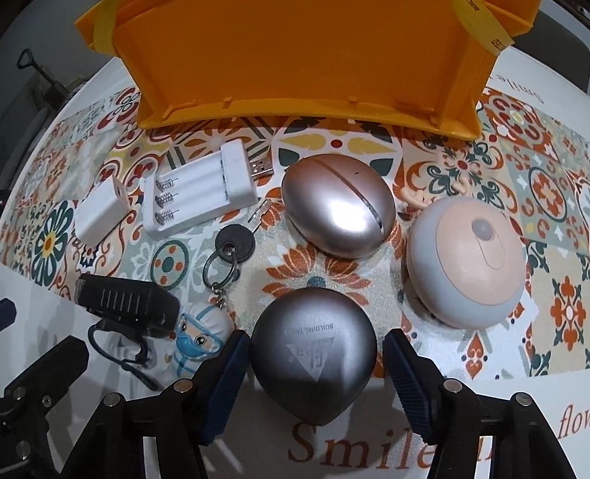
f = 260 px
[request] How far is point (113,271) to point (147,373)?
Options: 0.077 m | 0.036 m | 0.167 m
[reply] 0.077 m
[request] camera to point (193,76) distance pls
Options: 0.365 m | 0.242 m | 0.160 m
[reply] 0.160 m
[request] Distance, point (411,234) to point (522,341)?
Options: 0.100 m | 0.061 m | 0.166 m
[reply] 0.100 m
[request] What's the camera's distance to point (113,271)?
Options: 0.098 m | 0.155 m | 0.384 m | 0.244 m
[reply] 0.155 m
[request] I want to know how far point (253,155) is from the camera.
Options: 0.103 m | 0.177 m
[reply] 0.177 m
